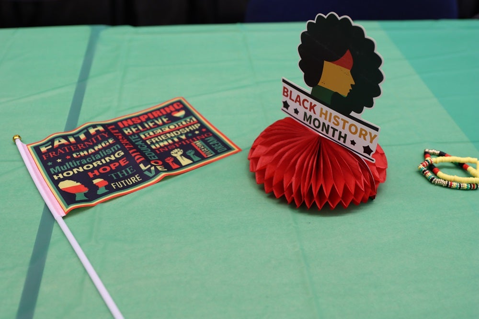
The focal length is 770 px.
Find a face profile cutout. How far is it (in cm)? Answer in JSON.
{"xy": [340, 63], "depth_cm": 79.5}
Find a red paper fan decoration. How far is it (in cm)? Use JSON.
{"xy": [313, 167], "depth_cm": 81.0}
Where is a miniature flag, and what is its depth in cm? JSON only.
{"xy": [123, 155], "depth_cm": 89.0}
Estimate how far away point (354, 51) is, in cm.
77.8
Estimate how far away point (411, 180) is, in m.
0.88
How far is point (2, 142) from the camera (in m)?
0.92
